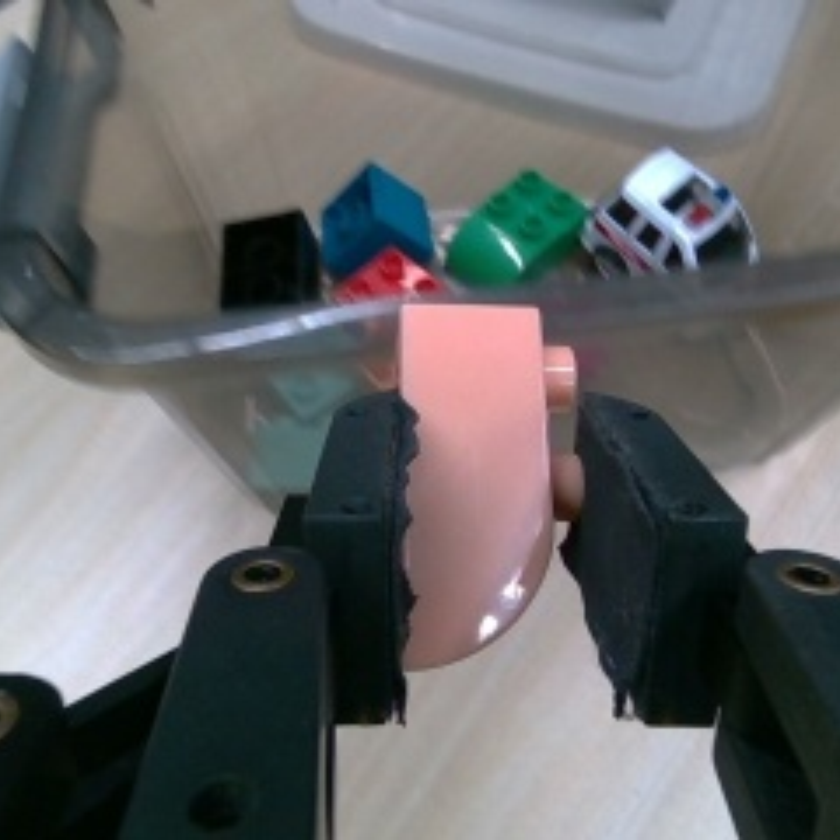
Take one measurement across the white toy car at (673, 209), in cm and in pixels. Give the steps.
Physical span ≈ 5.0 cm
Opposite edges: (590, 221), (735, 201)
Span in the image = √((735 - 590)² + (221 - 201)²) = 146 px
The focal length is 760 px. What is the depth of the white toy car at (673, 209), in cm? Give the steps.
Distance from the camera = focal length × physical span / span in the image = 760 × 5.0 / 146 = 26.0 cm
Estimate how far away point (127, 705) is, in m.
0.067
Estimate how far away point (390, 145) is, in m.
0.343
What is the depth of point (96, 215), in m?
0.182
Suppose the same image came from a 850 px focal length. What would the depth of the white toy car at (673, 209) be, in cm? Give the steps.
Distance from the camera = focal length × physical span / span in the image = 850 × 5.0 / 146 = 29.1 cm
